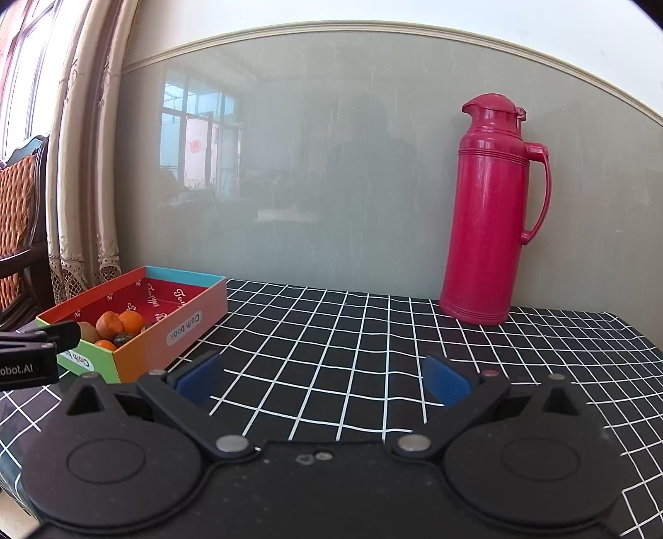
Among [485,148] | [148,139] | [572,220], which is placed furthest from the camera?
[148,139]

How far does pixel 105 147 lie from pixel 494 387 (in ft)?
2.695

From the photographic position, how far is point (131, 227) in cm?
68.2

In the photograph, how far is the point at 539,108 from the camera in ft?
1.439

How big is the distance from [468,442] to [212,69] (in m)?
0.752

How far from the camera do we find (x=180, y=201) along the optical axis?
63.7cm

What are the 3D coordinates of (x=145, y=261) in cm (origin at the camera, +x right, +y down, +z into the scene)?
(-46.3, -5.0, 70.0)

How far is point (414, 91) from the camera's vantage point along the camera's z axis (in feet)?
1.601

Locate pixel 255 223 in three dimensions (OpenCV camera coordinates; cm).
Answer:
(-14.3, -11.9, 61.9)

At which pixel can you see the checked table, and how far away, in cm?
(352, 353), 37.6 cm

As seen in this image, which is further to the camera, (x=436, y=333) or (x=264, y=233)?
(x=264, y=233)

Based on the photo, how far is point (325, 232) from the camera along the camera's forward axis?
23.52 inches

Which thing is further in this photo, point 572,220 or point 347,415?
point 572,220

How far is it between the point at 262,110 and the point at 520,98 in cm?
52.6

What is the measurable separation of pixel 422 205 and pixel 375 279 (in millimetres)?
171

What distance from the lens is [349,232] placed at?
58.9 cm

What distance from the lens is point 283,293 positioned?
55.1 cm

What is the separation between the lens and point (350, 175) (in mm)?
558
